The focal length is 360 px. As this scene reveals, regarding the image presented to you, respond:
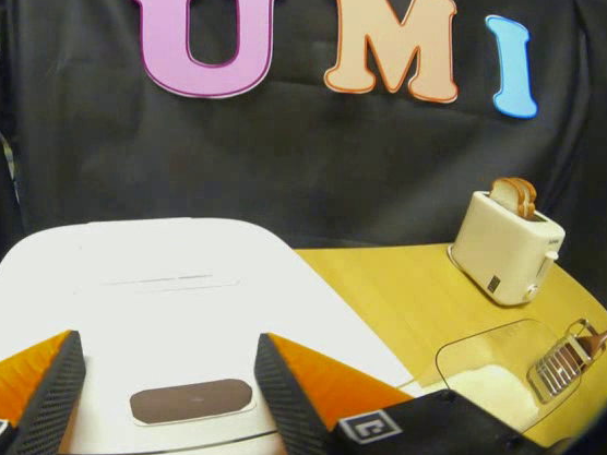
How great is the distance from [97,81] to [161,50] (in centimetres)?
13.8

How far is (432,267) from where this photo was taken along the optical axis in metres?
0.665

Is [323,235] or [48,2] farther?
[323,235]

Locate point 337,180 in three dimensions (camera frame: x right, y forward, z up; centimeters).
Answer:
(7.5, 72.8, 10.8)

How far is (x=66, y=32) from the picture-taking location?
43.2 centimetres

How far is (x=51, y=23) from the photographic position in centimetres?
40.7

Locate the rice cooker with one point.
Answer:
(158, 309)

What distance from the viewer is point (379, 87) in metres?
0.642

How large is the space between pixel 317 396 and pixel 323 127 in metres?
0.625

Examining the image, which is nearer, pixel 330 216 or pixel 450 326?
pixel 450 326

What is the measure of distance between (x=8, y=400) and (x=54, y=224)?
64.2cm

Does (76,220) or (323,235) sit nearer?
(76,220)

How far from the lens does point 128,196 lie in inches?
24.13

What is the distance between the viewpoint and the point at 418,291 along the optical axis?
57.8 cm

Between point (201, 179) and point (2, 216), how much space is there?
16.47 inches

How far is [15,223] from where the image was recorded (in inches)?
20.45

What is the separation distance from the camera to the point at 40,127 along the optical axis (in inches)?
18.45

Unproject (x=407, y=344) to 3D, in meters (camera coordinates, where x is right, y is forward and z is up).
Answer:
(0.158, 0.450, -0.180)
